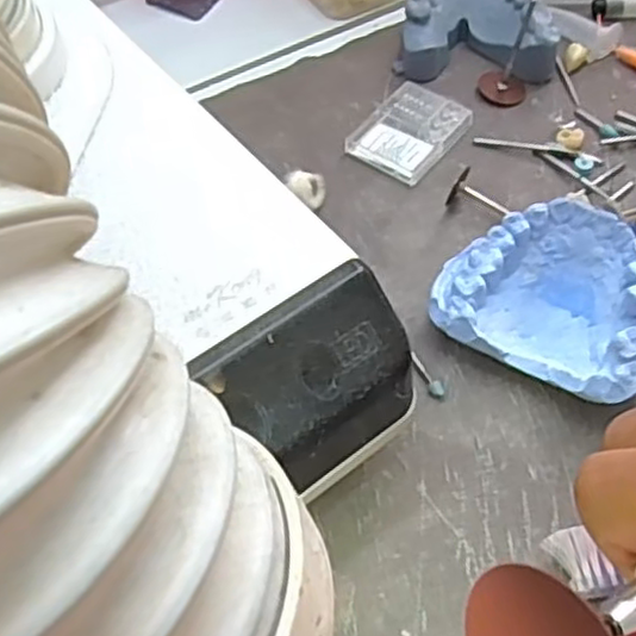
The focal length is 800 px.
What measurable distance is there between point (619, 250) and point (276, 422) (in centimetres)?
13.0

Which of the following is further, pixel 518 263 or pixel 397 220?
pixel 397 220

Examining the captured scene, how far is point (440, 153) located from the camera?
31.3cm

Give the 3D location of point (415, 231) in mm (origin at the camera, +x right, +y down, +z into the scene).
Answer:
(36, -32, 294)

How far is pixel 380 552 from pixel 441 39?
22.0 cm

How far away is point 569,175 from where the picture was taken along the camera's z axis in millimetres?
303

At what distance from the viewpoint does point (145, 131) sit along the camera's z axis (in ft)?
0.775

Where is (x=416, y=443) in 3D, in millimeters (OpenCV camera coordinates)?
(30, 38, 246)

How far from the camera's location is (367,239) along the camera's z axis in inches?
11.53

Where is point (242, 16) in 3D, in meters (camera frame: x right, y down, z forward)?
(-0.037, -0.146, 0.380)

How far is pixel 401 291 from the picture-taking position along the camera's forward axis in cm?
27.8

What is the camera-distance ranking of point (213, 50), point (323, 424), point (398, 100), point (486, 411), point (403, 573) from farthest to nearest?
point (213, 50)
point (398, 100)
point (486, 411)
point (403, 573)
point (323, 424)

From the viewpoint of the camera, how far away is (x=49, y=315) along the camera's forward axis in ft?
0.246

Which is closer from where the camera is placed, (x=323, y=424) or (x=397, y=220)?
(x=323, y=424)

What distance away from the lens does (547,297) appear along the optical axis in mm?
262

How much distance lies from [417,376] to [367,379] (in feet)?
0.198

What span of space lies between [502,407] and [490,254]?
0.049 meters

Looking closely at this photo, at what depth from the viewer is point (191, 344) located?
190 mm

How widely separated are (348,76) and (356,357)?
187 millimetres

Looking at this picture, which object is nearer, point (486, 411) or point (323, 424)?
point (323, 424)

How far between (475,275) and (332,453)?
0.080 meters

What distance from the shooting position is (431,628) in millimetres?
216

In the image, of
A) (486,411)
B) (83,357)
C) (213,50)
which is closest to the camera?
(83,357)
